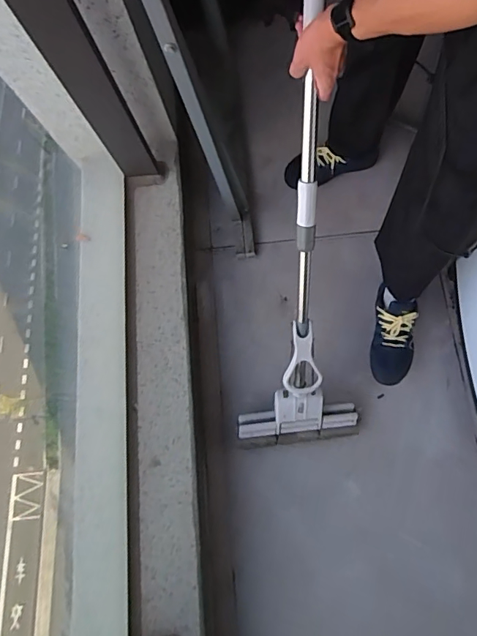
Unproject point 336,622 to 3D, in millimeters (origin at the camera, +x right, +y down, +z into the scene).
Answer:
(222, 638, 1119)

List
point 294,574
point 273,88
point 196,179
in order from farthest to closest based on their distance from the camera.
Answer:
point 273,88 → point 196,179 → point 294,574

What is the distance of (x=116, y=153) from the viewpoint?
3.504 feet

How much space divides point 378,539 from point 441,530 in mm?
147

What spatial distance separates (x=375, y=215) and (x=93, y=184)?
2.488 feet

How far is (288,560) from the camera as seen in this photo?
3.744 feet

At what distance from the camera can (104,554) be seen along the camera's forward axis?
3.468 feet

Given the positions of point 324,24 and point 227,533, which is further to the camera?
point 227,533

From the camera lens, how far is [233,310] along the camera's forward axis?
1251 millimetres

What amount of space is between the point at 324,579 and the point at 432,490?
0.309m

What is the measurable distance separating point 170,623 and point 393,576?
477 millimetres

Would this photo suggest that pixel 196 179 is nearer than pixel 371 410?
No

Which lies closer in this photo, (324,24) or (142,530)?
(324,24)

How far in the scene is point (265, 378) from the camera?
3.938ft

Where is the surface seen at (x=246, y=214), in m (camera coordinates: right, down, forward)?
(0.024, -0.286, 1.253)

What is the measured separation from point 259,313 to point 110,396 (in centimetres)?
39.0

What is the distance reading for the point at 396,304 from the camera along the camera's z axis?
1076mm

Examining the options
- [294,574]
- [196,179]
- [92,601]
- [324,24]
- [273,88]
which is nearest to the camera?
[324,24]

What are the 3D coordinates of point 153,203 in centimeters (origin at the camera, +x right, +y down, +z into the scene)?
(-20.5, -28.9, 117.4)

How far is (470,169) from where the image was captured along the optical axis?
0.661 metres

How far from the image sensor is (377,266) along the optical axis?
1190 millimetres

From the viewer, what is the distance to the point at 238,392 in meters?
1.206

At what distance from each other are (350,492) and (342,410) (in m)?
0.188
